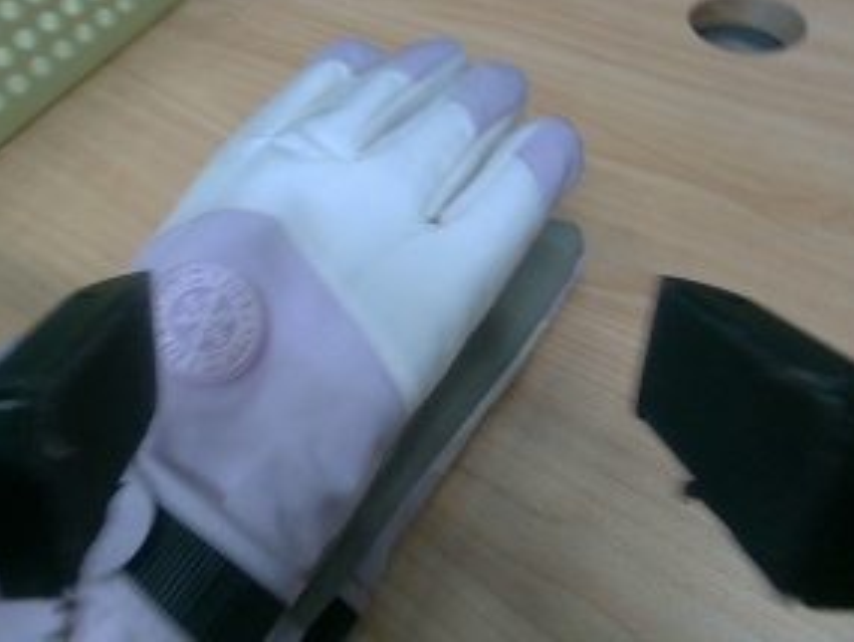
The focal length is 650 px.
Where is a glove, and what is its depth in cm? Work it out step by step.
Location: (332, 255)
Endpoints: (145, 252), (400, 423)
Apparent span = sqrt((400 - 145)^2 + (423 - 252)^2) = 307 px
Physical span ≈ 7.8 cm
Distance from the camera = focal length * physical span / apparent span = 650 * 7.8 / 307 = 16.5 cm
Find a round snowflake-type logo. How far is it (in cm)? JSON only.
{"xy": [210, 309], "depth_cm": 15.3}
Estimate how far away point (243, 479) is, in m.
0.135
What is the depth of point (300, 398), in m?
0.145
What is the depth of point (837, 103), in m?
0.269
